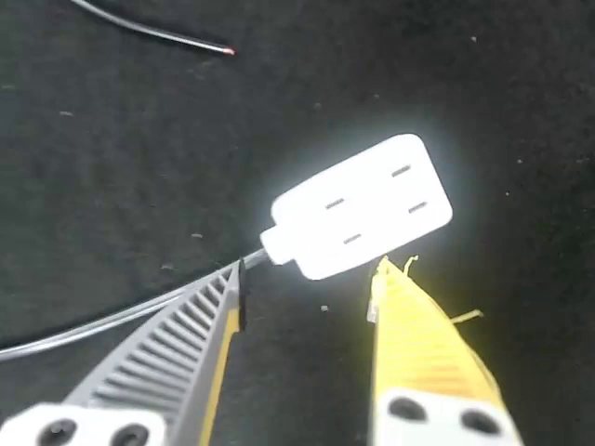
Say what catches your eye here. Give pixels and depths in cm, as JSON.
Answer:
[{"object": "white outlet block", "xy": [363, 205], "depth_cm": 14.1}]

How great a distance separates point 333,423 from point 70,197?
5.06 inches

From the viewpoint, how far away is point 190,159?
15.1 cm

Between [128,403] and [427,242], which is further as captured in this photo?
[427,242]

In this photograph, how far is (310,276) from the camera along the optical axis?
0.15m

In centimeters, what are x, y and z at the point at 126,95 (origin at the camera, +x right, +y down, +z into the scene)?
(-5.6, -4.3, 14.9)

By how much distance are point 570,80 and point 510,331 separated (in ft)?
0.30

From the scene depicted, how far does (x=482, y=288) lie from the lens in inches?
6.17

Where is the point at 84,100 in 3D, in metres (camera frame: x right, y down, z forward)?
(-0.071, -0.041, 0.149)

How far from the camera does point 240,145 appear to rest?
0.495 ft

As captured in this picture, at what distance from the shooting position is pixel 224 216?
0.15 m

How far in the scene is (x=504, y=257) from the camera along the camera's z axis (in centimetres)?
15.6

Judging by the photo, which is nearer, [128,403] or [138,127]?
[128,403]

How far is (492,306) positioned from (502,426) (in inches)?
3.71

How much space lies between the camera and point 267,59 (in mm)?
148

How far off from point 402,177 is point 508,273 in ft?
0.19

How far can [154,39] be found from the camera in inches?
5.78
